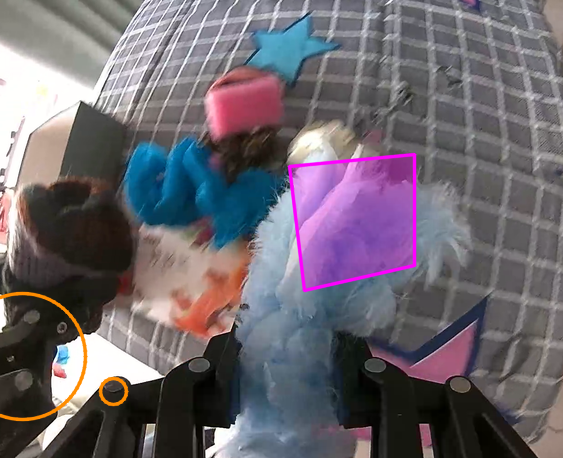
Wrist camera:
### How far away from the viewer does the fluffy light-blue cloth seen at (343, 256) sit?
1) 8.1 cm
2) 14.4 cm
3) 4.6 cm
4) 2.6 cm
1

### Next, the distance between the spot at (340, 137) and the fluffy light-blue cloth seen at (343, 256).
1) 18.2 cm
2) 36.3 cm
1

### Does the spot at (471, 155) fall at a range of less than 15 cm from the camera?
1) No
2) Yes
1

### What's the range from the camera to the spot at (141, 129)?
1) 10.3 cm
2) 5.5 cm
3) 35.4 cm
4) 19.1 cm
3

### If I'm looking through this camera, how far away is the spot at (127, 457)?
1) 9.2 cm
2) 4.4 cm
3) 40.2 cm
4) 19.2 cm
2

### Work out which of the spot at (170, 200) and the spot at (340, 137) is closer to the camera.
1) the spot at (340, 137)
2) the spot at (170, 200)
2

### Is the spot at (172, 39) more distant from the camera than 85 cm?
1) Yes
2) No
2

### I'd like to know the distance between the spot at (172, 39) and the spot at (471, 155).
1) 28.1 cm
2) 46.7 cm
2

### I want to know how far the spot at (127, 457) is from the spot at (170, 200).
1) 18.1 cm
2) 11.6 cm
1

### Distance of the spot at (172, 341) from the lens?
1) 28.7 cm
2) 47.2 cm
1

